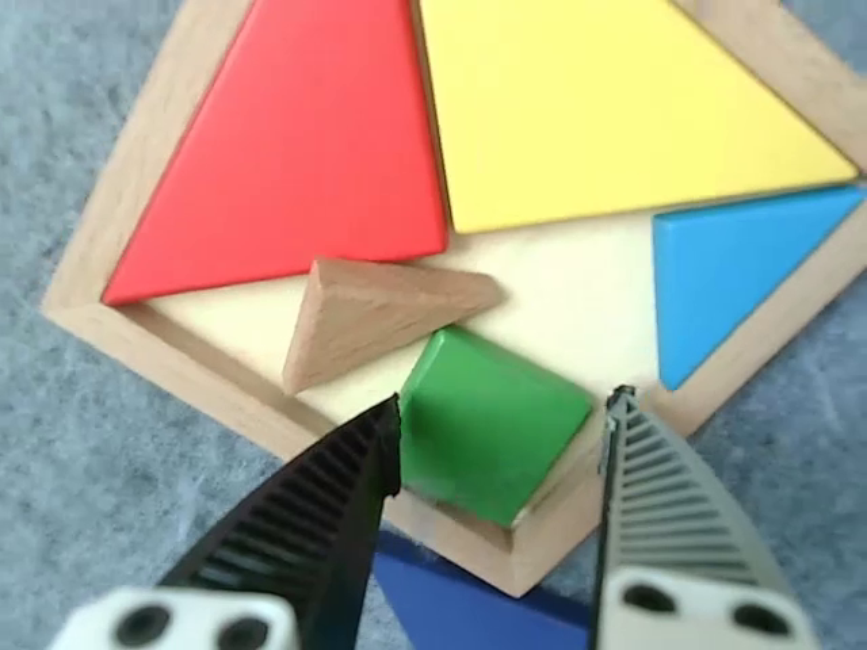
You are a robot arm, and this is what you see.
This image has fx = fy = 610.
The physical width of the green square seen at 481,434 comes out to 4 cm.
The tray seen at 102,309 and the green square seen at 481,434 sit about 8 cm from each other.
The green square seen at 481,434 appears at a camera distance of 13 cm.
